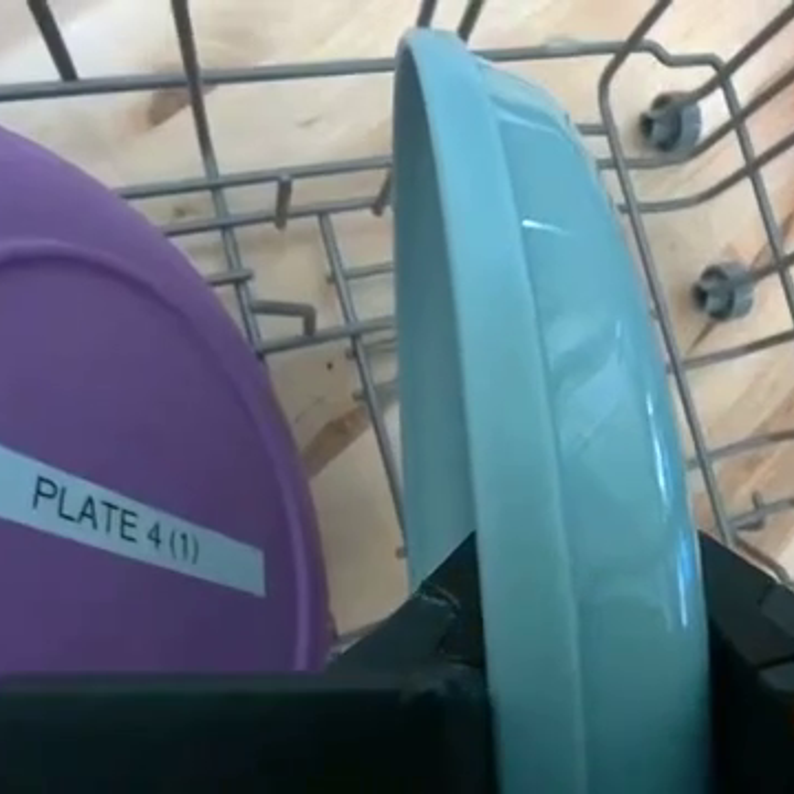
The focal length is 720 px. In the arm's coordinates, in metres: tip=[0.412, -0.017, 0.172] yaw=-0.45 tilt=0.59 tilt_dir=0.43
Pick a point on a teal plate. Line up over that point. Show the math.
Teal plate: pixel (545, 420)
Where the gripper would land: (354, 497)
Offset right in the picture: about -0.024 m, after correcting for the viewing angle (in raw pixels, the point is right of the landing spot)
Offset up in the picture: about 0.014 m
Picture right, in the arm's axes = (cos(yaw), sin(yaw)) = (cos(-0.45), sin(-0.45)) = (0.900, -0.435)
Picture up, in the arm's axes = (-sin(yaw), cos(yaw)) = (0.435, 0.900)
Move = offset right * picture right + offset up * picture up = -0.024 * (0.900, -0.435) + 0.014 * (0.435, 0.900) = (-0.016, 0.023) m
Goal = tip + move = (0.412, -0.017) + (-0.016, 0.023) = (0.396, 0.006) m
Distance to move = sqrt((-0.016)^2 + 0.023^2) = 0.028 m
Already lined up (within 0.02 m)? 0.028 >= 0.02, so no
